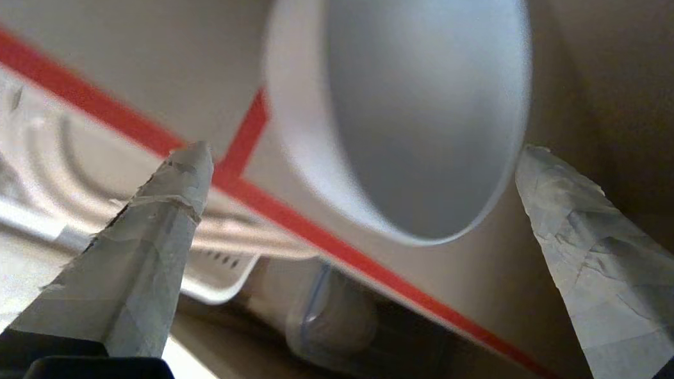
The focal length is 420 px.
range to the spot at pixel 129,10 = 12cm
viewer distance to the spot at pixel 89,64 = 12cm
the spot at pixel 262,279 camera range = 51cm
camera-to-spot at pixel 26,124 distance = 19cm
distance the spot at pixel 387,56 to the spot at pixel 262,279 = 39cm
